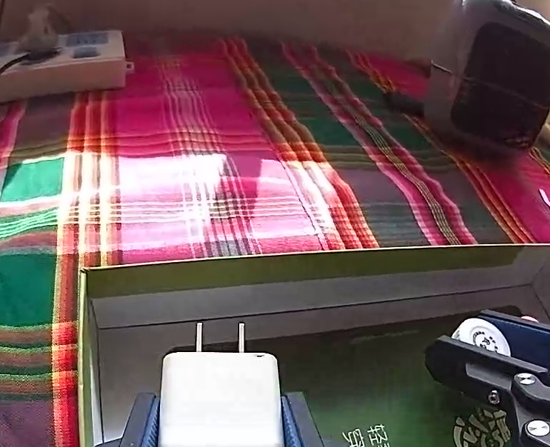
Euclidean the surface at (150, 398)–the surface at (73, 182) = 151 millimeters.
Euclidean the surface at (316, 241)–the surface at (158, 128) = 129 millimeters.
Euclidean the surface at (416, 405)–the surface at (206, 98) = 250 millimeters.
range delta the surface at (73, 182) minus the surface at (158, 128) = -55 millimeters.
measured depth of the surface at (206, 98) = 316 millimeters.
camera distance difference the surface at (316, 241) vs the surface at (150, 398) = 114 millimeters.
